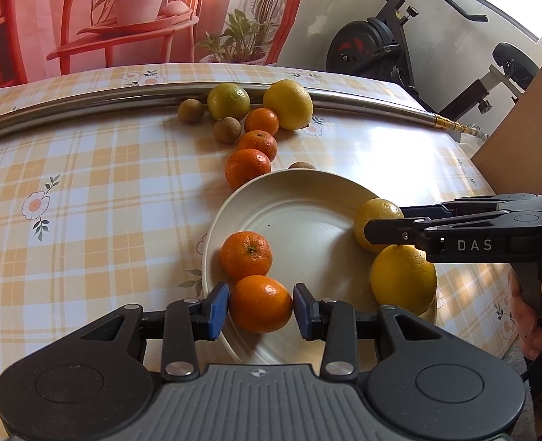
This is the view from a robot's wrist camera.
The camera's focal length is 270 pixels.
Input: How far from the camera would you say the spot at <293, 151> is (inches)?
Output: It's 11.6 inches away.
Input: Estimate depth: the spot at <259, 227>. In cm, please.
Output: It's about 21.9 centimetres away.
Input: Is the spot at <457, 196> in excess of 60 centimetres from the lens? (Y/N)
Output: N
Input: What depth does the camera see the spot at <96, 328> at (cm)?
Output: Its depth is about 6.9 centimetres.
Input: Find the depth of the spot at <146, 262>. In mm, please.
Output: I'd say 181 millimetres.
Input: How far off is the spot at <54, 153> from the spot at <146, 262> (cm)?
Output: 16.7 centimetres or so.
